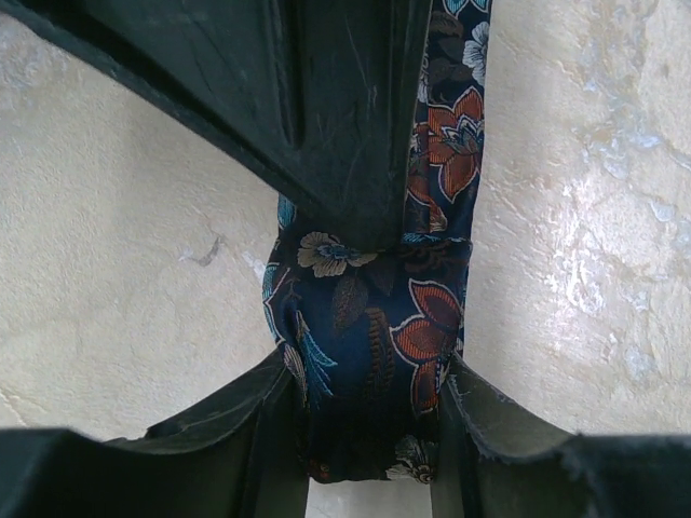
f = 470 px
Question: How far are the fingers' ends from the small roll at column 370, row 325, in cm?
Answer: 3.9 cm

